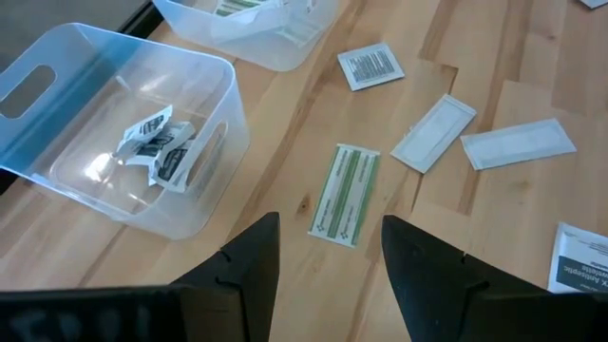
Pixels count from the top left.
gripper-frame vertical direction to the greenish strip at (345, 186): down
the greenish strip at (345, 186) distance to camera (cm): 27
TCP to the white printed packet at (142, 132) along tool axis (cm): 18
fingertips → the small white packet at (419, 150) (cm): 19
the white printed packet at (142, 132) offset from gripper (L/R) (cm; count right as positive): -16
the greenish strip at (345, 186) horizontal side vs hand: right
